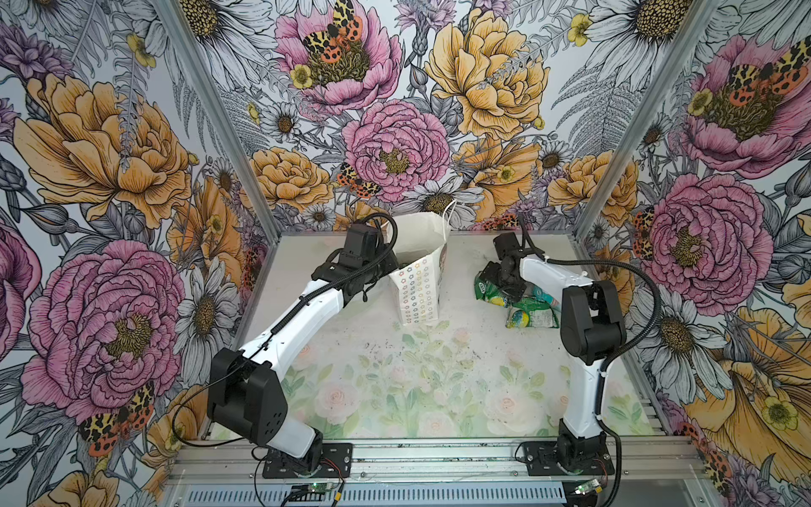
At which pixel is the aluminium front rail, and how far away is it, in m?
(387, 472), 0.747 m
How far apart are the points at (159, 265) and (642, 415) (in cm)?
121.9
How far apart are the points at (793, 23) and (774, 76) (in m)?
0.082
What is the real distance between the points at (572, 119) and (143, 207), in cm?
110.4
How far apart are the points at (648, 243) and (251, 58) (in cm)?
118.5
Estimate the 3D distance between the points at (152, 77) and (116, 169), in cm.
23.1
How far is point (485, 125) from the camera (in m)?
0.954
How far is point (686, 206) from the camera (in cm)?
79.7
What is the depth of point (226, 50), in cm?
80.1
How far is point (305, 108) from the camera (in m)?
0.913
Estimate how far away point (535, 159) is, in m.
1.044
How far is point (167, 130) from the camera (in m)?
0.732
